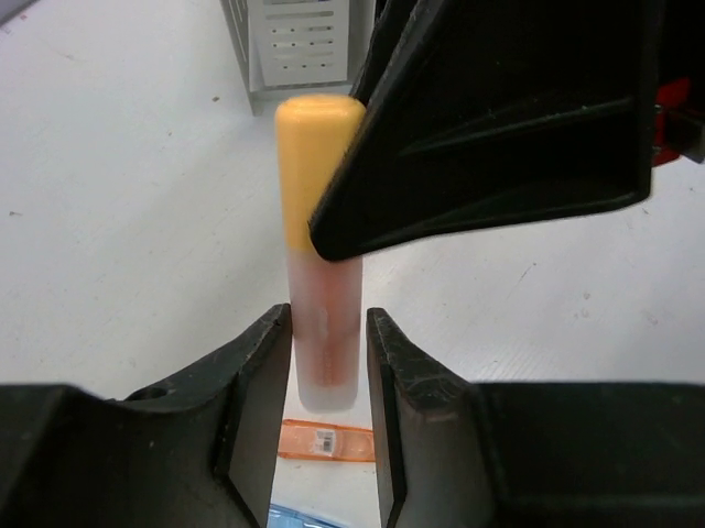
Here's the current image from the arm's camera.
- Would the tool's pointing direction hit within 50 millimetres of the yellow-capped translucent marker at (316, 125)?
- no
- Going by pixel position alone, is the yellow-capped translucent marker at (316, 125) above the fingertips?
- yes
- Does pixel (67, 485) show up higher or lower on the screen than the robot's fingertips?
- lower
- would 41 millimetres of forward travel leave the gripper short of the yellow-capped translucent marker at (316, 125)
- no
